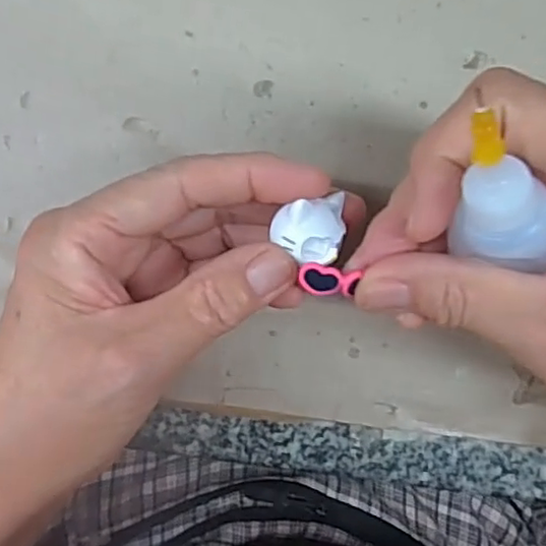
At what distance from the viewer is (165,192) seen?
18.9 cm

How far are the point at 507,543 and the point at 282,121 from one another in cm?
25.2

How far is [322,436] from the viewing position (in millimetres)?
271

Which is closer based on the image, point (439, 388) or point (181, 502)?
point (439, 388)

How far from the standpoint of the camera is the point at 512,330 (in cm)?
17.6

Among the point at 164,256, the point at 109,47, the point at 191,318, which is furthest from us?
the point at 109,47

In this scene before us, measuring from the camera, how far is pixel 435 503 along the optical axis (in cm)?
33.7

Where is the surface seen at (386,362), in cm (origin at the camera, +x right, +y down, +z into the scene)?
(4.6, 3.6, 26.2)

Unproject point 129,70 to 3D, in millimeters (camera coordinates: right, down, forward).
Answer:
(-54, -76, 246)

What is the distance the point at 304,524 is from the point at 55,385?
17.4cm

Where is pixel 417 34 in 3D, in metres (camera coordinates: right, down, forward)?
(0.055, -0.090, 0.249)

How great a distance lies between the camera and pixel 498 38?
0.829 ft

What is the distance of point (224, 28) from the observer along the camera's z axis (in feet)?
0.808

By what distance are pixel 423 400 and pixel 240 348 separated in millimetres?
78

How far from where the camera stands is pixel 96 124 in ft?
0.808

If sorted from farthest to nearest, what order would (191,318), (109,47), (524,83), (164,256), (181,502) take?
(181,502) > (109,47) > (164,256) > (191,318) > (524,83)

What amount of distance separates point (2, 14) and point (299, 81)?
11.4 centimetres

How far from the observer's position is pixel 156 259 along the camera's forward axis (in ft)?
0.712

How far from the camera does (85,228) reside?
18.3cm

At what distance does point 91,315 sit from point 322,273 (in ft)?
0.220

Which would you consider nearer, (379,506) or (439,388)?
(439,388)

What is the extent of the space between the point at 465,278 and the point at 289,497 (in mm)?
166

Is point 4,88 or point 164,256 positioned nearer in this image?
point 164,256
